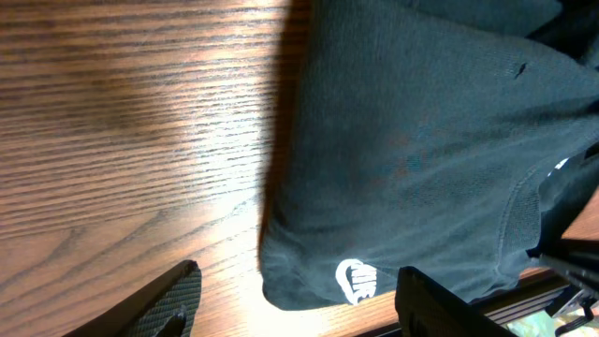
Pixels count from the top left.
To widen the gripper's gap from the black cloth at (445, 110), is a move to the left or to the right needed?
1: left 2: right
Answer: 1
The black cloth at (445, 110) stays where it is. Does the logo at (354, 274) need to be moved left or right to reach it?
1: right 2: left
Answer: 1
